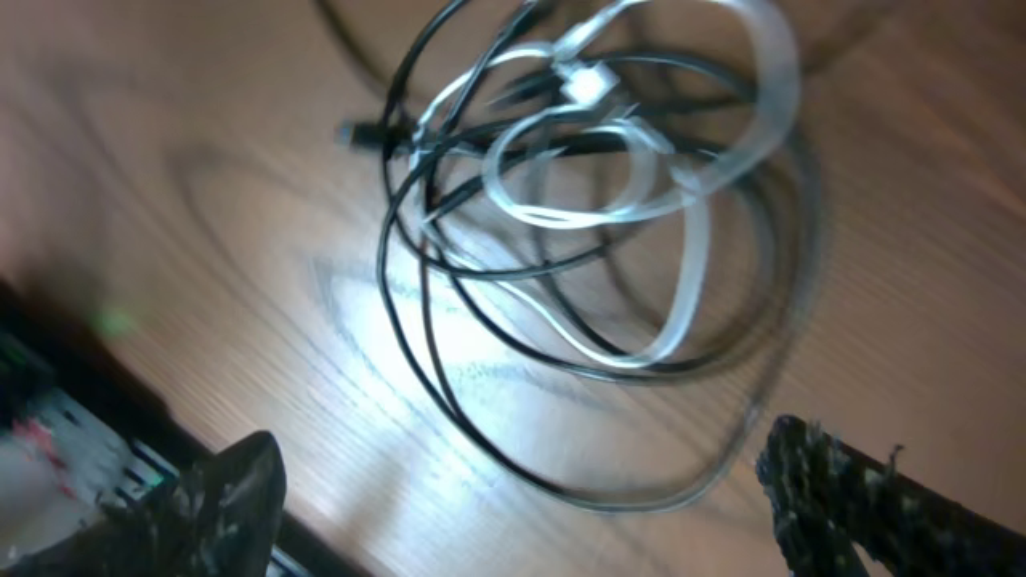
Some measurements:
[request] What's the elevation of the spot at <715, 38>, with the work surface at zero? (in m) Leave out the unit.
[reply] 0.000
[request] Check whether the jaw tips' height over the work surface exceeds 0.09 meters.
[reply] Yes
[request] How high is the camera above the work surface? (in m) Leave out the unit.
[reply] 0.264
